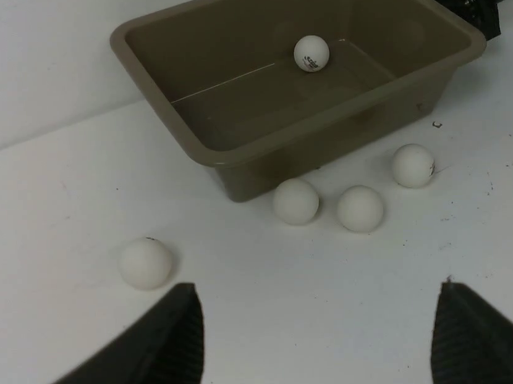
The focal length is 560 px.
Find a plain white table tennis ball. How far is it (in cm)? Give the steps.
Location: (311, 52)
Endpoints: (303, 37), (319, 69)
Apparent size = √((319 - 303)² + (69 - 37)²) = 36 px
Physical size ≈ 4.0 cm
Depth = focal length × physical size / apparent size = 560 × 4.0 / 36 = 62.2 cm
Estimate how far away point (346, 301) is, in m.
0.44
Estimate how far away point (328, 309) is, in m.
0.44
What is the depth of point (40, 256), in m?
0.47
